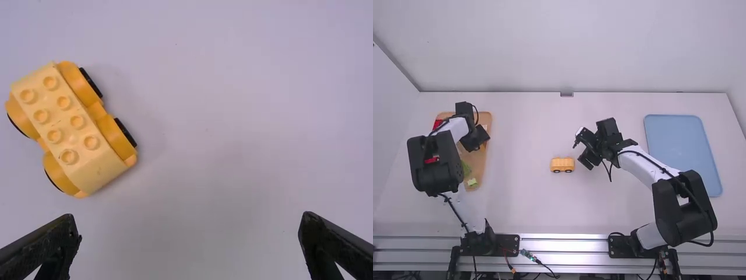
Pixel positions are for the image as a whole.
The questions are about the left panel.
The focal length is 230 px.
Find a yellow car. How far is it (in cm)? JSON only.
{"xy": [70, 128], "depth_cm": 14.3}
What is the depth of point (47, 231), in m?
0.077
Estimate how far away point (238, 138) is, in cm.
19.6
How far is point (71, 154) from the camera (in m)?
0.142
